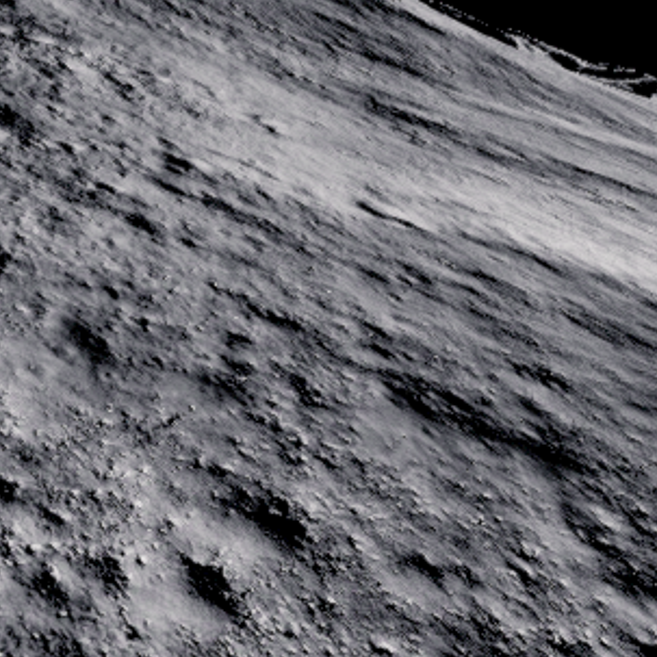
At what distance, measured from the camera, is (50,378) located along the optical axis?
726 centimetres

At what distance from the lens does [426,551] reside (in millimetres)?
6445

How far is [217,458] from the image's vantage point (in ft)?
22.4

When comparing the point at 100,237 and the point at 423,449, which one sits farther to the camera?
the point at 100,237

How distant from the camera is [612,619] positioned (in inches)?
251

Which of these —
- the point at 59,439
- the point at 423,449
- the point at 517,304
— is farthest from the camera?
the point at 517,304

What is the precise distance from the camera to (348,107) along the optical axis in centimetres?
3147

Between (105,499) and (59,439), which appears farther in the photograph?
(59,439)

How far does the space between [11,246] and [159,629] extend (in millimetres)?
6793

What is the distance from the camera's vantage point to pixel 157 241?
451 inches

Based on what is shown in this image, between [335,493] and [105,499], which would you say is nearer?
[105,499]

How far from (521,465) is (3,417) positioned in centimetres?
577

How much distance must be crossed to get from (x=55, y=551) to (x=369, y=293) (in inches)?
295

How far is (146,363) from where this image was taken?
801 centimetres

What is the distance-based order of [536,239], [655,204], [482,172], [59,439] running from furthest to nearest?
1. [655,204]
2. [482,172]
3. [536,239]
4. [59,439]

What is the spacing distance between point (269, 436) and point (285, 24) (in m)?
43.9

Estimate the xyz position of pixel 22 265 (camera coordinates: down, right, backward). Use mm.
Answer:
(-831, -4148, -9331)

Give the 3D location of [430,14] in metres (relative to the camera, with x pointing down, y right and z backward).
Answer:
(-32.37, 10.43, -75.51)

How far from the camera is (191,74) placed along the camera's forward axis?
27.8 meters

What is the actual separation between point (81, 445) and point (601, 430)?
687 cm

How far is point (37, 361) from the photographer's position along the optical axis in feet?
24.5

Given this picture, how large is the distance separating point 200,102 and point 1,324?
685 inches

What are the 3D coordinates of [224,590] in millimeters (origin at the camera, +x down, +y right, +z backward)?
(2106, -837, -5371)
